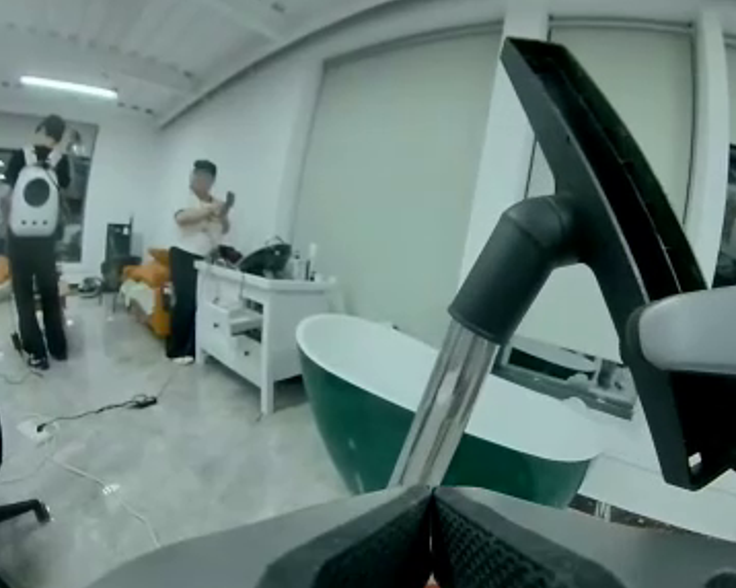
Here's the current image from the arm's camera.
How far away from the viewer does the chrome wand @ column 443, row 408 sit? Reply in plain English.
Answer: About 16 cm.
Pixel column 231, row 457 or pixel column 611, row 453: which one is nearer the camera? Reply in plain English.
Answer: Pixel column 611, row 453 is nearer.
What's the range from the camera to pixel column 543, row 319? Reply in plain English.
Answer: The depth is 138 cm.
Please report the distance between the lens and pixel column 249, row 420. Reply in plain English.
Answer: I'd estimate 164 cm.
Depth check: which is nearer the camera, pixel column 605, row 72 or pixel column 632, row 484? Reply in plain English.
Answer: The nearer one is pixel column 632, row 484.
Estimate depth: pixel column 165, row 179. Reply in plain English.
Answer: It's about 410 cm away.
